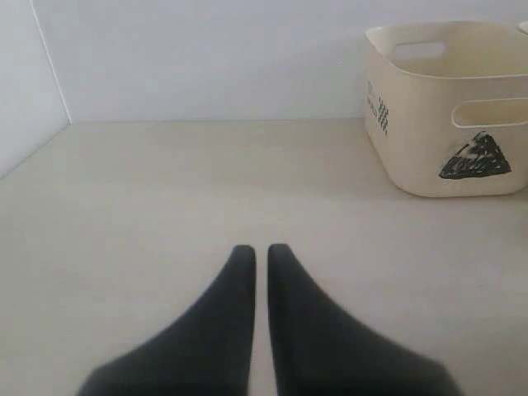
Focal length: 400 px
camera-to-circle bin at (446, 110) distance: 383 mm
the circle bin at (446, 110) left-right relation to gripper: Right
